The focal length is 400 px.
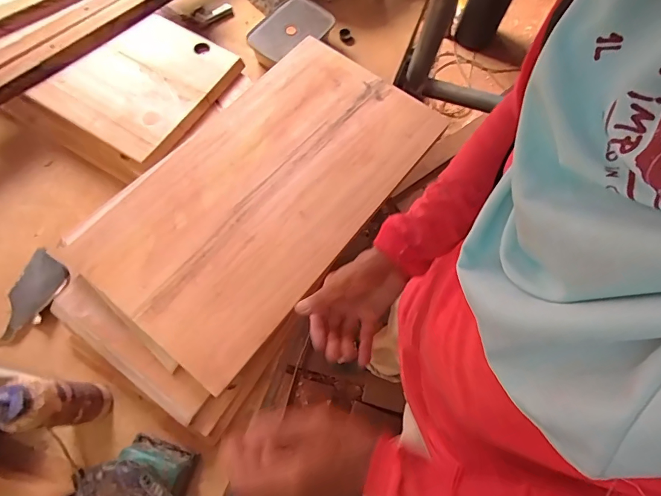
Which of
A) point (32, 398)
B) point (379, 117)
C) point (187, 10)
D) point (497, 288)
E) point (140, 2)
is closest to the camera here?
point (497, 288)

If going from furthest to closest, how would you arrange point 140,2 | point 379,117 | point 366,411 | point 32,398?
point 366,411 → point 140,2 → point 379,117 → point 32,398

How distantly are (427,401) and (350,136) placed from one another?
18.62 inches

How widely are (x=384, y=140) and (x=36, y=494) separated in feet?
2.54

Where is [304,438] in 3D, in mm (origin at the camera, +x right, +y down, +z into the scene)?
(-24, 176, 369)

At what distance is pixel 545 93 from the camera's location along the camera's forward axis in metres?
0.22

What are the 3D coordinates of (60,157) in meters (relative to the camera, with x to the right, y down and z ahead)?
(-0.548, -0.184, 0.809)

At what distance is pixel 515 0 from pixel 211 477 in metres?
2.08

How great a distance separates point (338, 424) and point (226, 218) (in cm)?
40.1

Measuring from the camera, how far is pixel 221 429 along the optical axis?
0.62 meters

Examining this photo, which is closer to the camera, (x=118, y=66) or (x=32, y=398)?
(x=32, y=398)

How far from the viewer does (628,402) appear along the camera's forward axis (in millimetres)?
179

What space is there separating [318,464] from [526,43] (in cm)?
207.5

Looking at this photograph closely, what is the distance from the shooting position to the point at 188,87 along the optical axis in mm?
825

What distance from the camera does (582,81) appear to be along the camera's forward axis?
210 millimetres

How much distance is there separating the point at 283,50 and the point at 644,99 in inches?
31.83

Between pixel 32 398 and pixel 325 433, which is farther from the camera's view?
pixel 32 398

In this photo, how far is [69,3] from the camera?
0.85 m

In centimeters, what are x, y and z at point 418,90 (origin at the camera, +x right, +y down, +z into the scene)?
(20.8, -37.0, 93.8)

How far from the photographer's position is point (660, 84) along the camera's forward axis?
17.9 centimetres

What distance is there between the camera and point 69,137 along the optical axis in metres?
0.79

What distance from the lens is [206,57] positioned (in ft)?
2.73

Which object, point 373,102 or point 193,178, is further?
point 373,102
